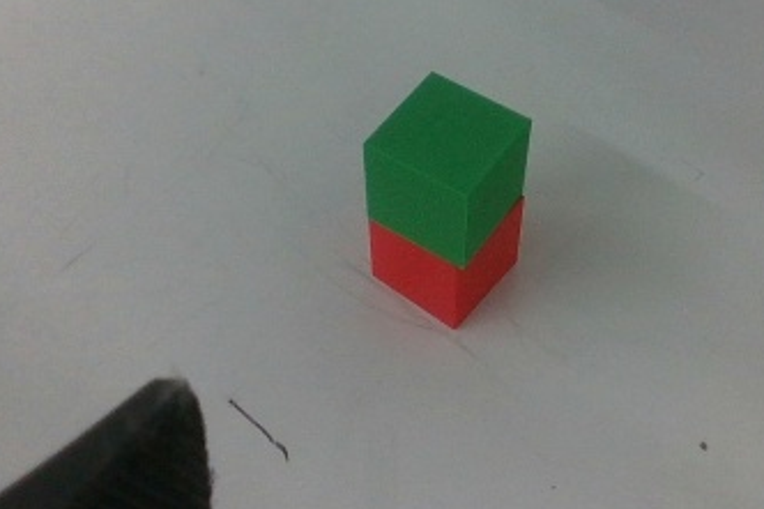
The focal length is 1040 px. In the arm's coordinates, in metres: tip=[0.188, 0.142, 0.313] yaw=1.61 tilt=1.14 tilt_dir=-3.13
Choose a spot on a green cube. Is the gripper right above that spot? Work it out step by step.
Green cube: pixel (449, 146)
Going straight down, the gripper lands: below the image
Offset right in the image ≈ -0.004 m
Offset up in the image ≈ 0.240 m
Image right, in the arm's axes = (cos(yaw), sin(yaw)) = (cos(1.61), sin(1.61)) = (-0.039, 0.999)
Image up, in the arm's axes = (-sin(yaw), cos(yaw)) = (-0.999, -0.039)
Move = offset right × image right + offset up × image up = -0.004 × (-0.039, 0.999) + 0.240 × (-0.999, -0.039) = (-0.240, -0.013) m
New position = tip + move = (0.188, 0.142) + (-0.240, -0.013) = (-0.052, 0.129) m
Length of the move = √((-0.240)² + (-0.013)²) = 0.240 m
Lined up (within 0.02 m)? 0.240 ≥ 0.02, so no
